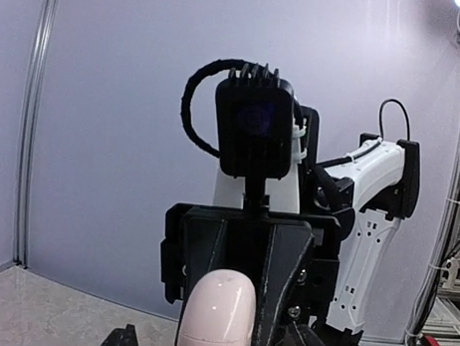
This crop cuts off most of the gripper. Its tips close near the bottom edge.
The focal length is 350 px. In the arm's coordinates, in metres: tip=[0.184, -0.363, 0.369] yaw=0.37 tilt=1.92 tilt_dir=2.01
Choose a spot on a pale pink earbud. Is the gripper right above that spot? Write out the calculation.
Pale pink earbud: pixel (217, 324)
Spot straight below the gripper: (210, 342)
Offset right in the image ≈ 0.001 m
Offset up in the image ≈ 0.000 m
Image right, in the arm's axes = (cos(yaw), sin(yaw)) = (cos(0.37), sin(0.37)) = (0.932, 0.362)
Image up, in the arm's axes = (-sin(yaw), cos(yaw)) = (-0.362, 0.932)
Move = offset right × image right + offset up × image up = 0.001 × (0.932, 0.362) + 0.000 × (-0.362, 0.932) = (0.001, 0.000) m
New position = tip + move = (0.184, -0.363) + (0.001, 0.000) = (0.185, -0.363) m
Distance to move = √(0.001² + 0.000²) = 0.001 m
Lined up (within 0.02 m)? 0.001 < 0.02, so yes
